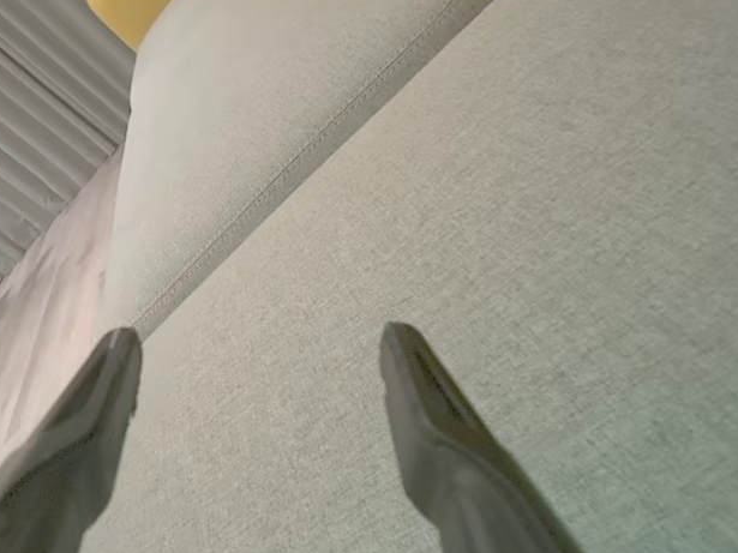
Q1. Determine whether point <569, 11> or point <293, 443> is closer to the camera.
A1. point <293, 443>

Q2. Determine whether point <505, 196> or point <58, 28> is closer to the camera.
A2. point <505, 196>

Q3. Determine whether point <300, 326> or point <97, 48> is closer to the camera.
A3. point <300, 326>

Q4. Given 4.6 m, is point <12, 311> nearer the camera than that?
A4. yes

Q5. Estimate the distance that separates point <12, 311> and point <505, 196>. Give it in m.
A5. roughly 3.110 m

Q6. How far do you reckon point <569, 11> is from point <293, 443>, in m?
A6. roughly 0.241 m

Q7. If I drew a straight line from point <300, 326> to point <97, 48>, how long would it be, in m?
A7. roughly 3.551 m

